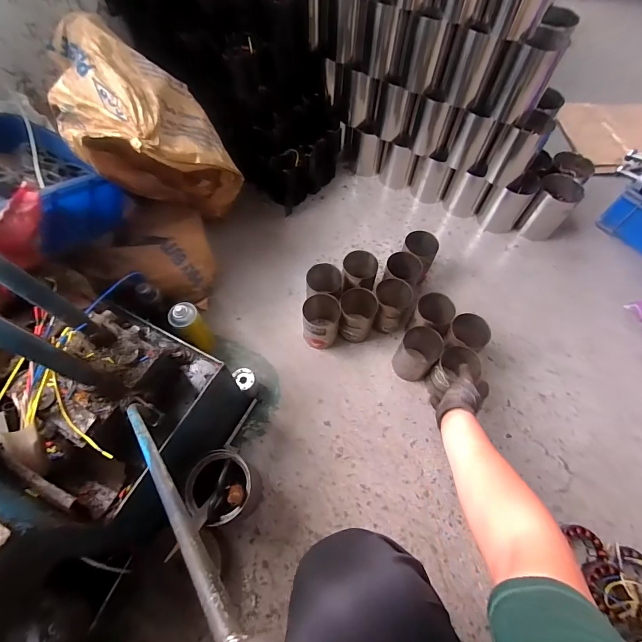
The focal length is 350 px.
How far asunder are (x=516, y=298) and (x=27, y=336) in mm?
1086

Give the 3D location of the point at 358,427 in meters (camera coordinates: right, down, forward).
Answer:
(0.089, 0.254, 0.831)

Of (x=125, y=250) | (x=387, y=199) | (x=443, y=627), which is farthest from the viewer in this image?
(x=387, y=199)

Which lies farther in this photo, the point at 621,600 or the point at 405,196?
the point at 405,196

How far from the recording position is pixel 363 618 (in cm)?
28.3

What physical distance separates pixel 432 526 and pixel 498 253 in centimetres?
83.2

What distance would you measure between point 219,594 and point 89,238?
31.35 inches

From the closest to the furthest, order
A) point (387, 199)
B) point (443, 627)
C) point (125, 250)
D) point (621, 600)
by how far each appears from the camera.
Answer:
point (443, 627), point (621, 600), point (125, 250), point (387, 199)

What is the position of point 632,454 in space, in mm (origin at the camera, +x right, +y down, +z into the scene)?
(713, 307, 801)

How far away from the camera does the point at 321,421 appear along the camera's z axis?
834 millimetres

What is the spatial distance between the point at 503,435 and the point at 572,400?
0.667ft

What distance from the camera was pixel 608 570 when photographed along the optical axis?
0.64 m

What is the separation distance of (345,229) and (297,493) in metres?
0.77

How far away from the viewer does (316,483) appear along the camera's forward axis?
2.508 feet

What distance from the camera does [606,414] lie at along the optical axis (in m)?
0.83

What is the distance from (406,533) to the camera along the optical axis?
28.70 inches

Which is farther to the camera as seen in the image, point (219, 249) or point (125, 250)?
point (219, 249)

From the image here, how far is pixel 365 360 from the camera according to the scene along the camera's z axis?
2.943 ft

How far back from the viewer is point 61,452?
0.55 m

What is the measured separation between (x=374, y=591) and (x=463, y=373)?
0.50 meters

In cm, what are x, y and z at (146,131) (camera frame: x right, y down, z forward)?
(-31.8, -34.7, 63.9)

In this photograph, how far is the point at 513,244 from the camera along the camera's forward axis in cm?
112.3

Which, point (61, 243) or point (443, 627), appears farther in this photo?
point (61, 243)
